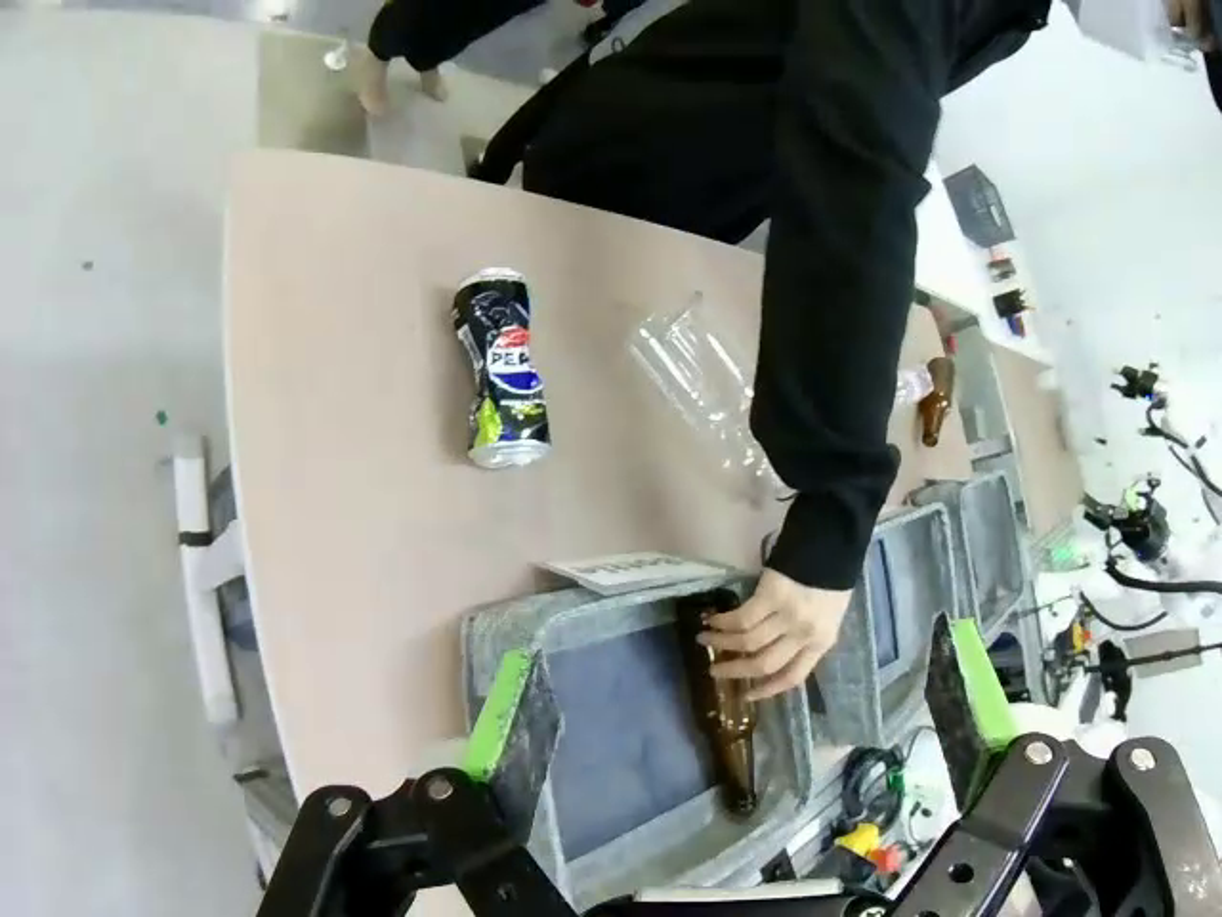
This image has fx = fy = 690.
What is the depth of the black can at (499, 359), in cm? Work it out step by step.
Actual size ≈ 13.9 cm
Edge pixels: (488, 268), (512, 467)
Size in the image = √((512 − 488)² + (467 − 268)²) = 200 px
Distance from the camera = focal length × actual size ÷ size in the image = 690 × 13.9 ÷ 200 = 48.0 cm
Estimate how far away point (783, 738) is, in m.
0.570
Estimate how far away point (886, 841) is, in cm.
97.1
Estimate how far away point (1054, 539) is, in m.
2.015
